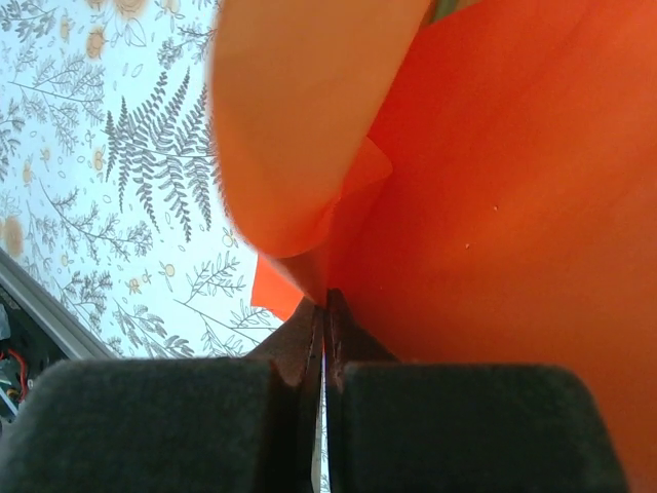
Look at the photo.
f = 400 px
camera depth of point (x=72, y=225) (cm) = 31.8
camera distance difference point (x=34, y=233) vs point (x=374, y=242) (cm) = 18.3
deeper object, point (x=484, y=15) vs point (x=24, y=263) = point (x=24, y=263)
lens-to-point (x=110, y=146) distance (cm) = 28.3
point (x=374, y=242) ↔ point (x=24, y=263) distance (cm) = 36.1
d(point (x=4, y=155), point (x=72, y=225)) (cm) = 13.4
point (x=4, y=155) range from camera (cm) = 37.5
